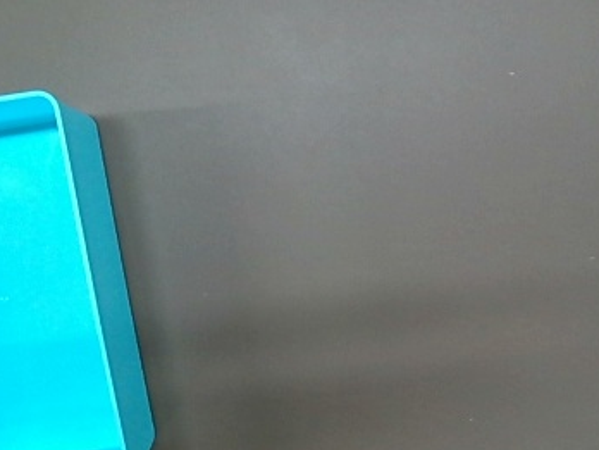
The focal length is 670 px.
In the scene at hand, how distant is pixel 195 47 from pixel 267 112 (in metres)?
0.082

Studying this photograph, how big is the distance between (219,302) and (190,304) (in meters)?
0.026

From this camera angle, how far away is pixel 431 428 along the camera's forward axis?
59.5 centimetres

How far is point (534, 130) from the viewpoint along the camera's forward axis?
1.854 feet

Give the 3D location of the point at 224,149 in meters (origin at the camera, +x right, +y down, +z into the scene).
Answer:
(-0.064, -0.065, 0.580)

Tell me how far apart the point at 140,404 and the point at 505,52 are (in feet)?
1.419

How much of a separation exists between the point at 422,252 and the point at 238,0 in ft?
0.867

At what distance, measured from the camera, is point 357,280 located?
1.920 ft

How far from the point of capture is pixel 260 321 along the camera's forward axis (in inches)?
23.35

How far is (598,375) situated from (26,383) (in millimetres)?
518

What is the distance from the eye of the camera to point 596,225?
570mm

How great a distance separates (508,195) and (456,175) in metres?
0.048

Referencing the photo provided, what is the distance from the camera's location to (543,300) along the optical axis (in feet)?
1.899

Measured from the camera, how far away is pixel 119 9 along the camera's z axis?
57.3 centimetres

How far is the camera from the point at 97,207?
0.543m

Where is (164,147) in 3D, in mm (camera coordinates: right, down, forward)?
(-116, -66, 582)

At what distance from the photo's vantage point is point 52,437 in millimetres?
613

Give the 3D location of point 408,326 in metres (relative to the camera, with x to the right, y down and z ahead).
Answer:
(0.097, 0.090, 0.587)
